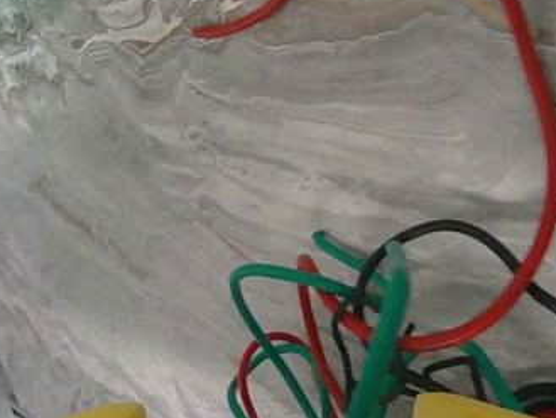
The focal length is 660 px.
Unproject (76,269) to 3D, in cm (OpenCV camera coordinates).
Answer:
(-11.5, 3.5, 37.9)

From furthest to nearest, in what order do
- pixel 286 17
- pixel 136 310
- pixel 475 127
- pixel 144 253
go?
pixel 136 310 > pixel 144 253 > pixel 286 17 > pixel 475 127

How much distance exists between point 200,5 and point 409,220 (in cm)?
9.2

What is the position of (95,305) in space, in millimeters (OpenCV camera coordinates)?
(-103, 54, 374)

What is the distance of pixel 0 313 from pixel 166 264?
0.365 meters

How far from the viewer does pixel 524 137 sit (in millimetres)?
133

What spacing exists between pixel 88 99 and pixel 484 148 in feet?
0.638

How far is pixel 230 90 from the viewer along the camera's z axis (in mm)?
203

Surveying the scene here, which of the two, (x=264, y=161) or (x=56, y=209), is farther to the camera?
(x=56, y=209)

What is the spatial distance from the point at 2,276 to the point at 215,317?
327mm

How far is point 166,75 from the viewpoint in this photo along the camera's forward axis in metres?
0.228

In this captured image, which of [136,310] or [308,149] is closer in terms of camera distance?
[308,149]

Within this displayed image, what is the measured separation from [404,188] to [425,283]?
0.026 m

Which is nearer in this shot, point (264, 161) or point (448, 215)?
point (448, 215)

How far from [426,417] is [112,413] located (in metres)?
0.040

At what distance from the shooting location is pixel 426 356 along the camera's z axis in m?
0.176

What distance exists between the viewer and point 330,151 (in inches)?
7.03

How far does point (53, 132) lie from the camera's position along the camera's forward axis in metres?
0.331

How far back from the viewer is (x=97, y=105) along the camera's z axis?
279 mm

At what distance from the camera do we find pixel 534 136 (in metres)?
0.131

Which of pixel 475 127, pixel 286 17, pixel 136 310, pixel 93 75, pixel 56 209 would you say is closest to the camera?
pixel 475 127

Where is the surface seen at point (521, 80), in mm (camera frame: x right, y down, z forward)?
(48, -25, 128)

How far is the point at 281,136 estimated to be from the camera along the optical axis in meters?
0.192
